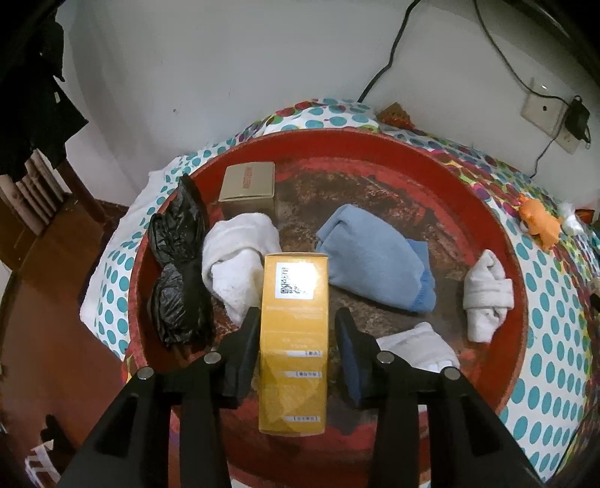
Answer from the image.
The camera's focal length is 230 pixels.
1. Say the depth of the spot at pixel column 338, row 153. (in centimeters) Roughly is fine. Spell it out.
Twenty-five centimetres
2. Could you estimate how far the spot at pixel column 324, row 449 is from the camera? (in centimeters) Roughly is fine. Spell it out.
Eleven centimetres
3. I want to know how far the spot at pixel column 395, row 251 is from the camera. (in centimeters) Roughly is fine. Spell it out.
Fifteen centimetres
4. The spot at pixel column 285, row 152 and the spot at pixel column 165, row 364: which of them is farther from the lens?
The spot at pixel column 285, row 152
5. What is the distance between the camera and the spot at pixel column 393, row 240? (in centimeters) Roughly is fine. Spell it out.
Fifteen centimetres
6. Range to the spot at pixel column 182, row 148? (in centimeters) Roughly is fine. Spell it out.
Fifty-five centimetres
